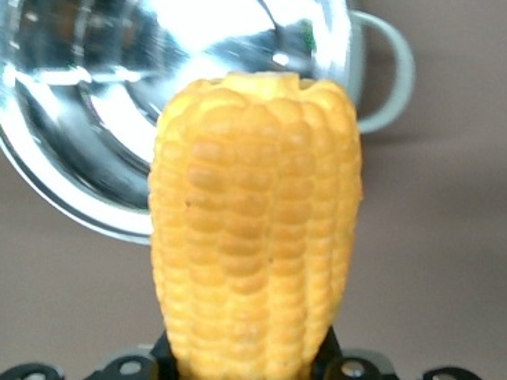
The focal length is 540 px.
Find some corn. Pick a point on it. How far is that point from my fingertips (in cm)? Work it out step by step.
Where the fingertips would meet: pixel (257, 328), depth ≈ 16.4 cm
Corn: pixel (254, 181), depth ≈ 9.9 cm
Forward = object depth - fingertip depth = 9.9 - 16.4 = -6.5 cm
Right of the fingertips ≈ 0.4 cm
Down from the fingertips ≈ -5.1 cm
Total distance = √(forward² + right² + down²) = √((-6.5)² + 0.4² + (-5.1)²) = 8.3 cm
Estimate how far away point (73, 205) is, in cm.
35.2
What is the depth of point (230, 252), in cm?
10.3
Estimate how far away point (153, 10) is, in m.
0.42
